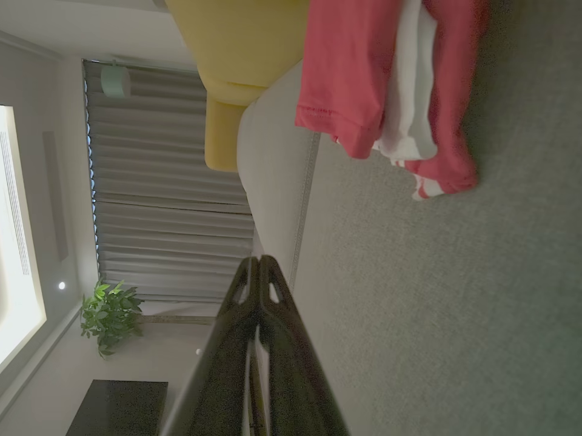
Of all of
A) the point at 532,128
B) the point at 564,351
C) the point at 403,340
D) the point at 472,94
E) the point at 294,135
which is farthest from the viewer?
the point at 294,135

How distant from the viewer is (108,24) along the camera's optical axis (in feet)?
5.644

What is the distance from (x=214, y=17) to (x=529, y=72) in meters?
0.624

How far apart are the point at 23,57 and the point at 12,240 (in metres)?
1.593

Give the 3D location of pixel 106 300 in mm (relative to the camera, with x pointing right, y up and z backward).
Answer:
(-2009, -891, -2986)

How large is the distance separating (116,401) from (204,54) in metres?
2.747

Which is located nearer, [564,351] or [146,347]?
[564,351]

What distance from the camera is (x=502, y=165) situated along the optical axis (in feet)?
0.456

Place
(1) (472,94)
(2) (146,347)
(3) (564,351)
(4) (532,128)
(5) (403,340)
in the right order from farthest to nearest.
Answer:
(2) (146,347), (5) (403,340), (1) (472,94), (4) (532,128), (3) (564,351)

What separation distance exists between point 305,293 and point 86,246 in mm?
3974

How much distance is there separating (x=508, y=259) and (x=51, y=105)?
388.5 cm

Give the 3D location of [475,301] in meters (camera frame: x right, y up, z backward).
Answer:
(0.083, -0.038, -0.142)

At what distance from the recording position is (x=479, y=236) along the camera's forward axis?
0.474ft

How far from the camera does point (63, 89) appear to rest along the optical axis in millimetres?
2928

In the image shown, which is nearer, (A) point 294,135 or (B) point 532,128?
(B) point 532,128

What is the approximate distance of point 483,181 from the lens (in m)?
0.147

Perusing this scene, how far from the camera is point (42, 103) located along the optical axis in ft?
8.754

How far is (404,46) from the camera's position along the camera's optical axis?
153mm

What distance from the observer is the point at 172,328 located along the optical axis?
3394 mm

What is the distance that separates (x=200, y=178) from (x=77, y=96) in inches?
60.01

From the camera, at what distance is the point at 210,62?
1.063 metres

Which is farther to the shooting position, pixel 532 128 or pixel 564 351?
pixel 532 128

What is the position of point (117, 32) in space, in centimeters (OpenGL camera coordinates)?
(-111.7, 120.8, -188.0)
